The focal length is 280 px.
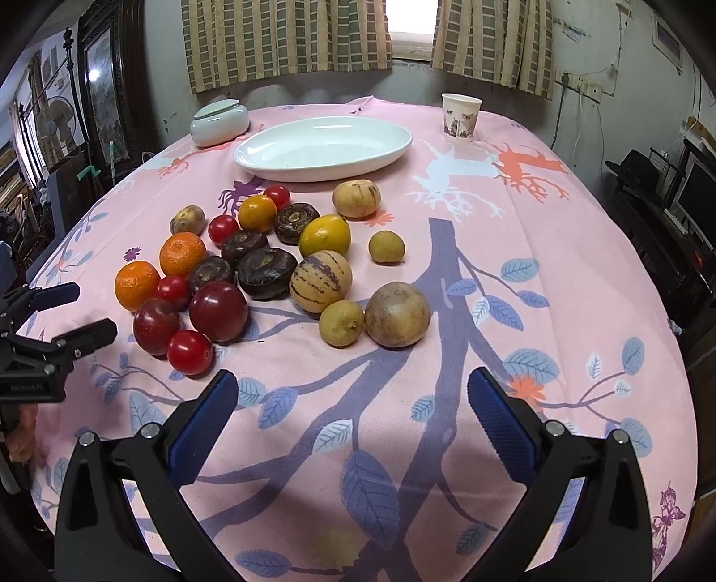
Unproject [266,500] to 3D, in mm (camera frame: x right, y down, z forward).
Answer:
(-45, 107, 106)

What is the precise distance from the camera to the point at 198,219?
247 millimetres

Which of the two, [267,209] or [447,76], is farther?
[447,76]

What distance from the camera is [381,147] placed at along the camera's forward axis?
37.0 centimetres

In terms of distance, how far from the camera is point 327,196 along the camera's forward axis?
287 millimetres

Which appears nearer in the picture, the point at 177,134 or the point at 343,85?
the point at 343,85

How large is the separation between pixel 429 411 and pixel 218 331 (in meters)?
0.135

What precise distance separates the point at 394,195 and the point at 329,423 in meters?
0.237

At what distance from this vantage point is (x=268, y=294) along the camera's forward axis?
7.40 inches

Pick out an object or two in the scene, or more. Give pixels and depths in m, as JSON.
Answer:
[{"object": "fruits", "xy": [269, 269], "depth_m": 0.188}, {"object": "empty white dish", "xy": [322, 148], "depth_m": 0.381}]

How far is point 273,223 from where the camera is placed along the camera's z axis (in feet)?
0.792

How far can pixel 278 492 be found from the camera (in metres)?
0.110

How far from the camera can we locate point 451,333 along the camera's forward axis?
0.564 ft

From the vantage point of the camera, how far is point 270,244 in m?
0.237

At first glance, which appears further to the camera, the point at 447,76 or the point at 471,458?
the point at 447,76

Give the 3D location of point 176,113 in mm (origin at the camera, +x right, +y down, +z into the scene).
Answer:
(-969, -976, 1027)

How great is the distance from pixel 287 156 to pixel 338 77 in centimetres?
84.6

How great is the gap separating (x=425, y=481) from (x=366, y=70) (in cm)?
121.4
